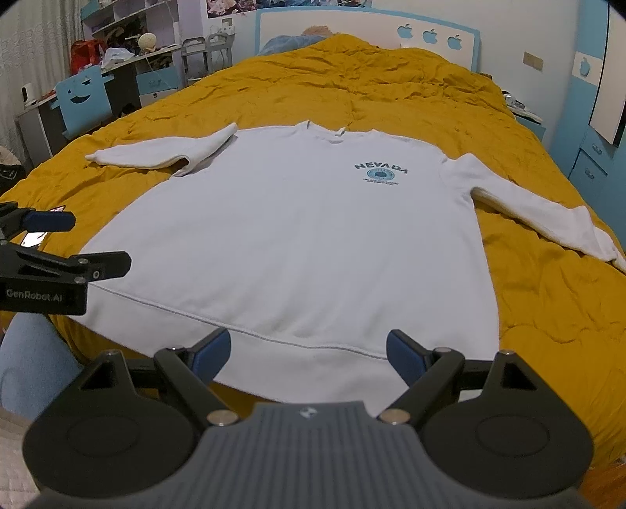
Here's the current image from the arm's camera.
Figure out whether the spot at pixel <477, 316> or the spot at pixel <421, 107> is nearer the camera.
the spot at pixel <477, 316>

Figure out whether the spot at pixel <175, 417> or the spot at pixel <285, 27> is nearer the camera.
the spot at pixel <175, 417>

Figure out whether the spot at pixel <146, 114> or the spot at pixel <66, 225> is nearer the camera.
the spot at pixel <66, 225>

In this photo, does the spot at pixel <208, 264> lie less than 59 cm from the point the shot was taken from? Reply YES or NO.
YES

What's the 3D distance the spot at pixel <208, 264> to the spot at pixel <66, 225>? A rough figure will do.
17 cm

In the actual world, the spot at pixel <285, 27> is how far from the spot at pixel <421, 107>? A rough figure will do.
151 cm

